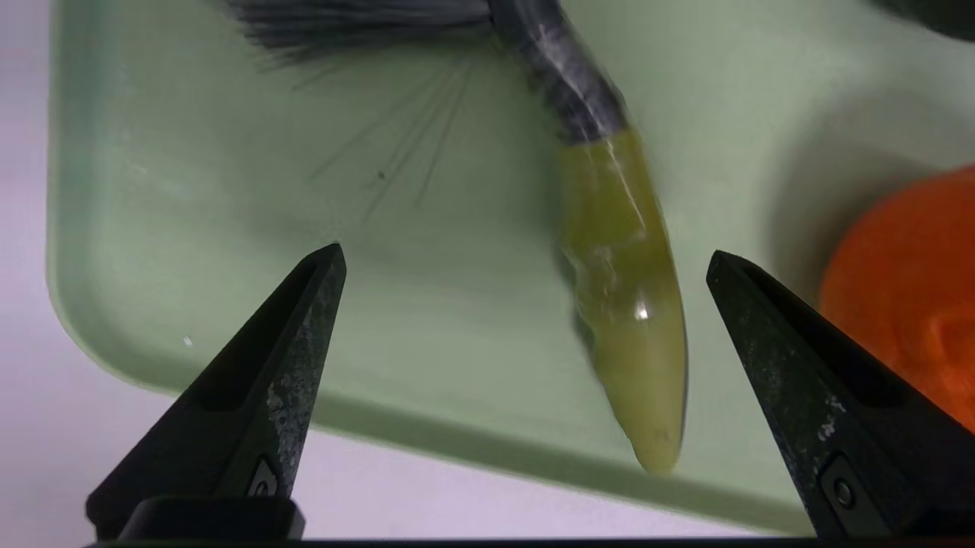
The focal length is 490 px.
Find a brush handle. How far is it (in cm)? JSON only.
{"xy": [614, 233], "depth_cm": 12.8}
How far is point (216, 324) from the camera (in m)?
0.165
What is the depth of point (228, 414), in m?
0.072
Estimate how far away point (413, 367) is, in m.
0.171
